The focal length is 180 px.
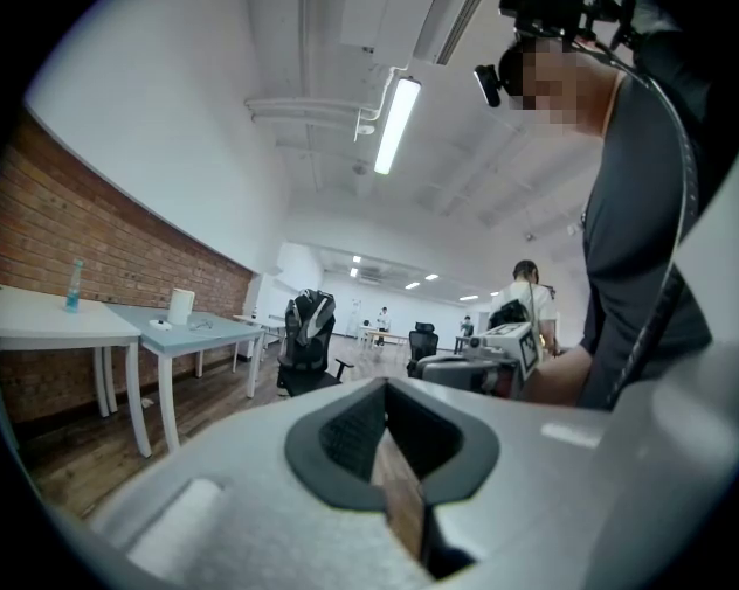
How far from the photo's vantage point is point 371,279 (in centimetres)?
497.3

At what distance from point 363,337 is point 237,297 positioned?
3.45 m

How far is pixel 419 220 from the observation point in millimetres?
3146

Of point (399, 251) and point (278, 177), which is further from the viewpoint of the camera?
point (399, 251)

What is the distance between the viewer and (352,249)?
2.92 m

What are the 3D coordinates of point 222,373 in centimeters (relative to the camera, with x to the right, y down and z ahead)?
(-177.2, 95.2, 168.6)

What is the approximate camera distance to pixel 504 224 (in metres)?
3.10

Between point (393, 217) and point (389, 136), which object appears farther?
point (393, 217)

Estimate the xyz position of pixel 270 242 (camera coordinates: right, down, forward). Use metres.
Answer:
(-1.616, -0.848, 2.595)

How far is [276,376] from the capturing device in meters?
2.22

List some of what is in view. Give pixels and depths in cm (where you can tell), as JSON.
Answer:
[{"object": "pale blue table", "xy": [225, 330], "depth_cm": 115.5}, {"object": "white kettle", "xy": [181, 307]}]

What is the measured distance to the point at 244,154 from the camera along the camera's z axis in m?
1.32

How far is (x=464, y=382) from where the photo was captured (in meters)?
0.16

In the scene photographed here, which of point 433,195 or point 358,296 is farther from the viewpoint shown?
point 358,296

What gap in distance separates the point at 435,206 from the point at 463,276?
1491 mm

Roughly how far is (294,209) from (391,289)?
3324 mm

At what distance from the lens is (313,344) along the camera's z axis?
162.7 centimetres

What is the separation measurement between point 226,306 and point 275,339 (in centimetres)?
214.2
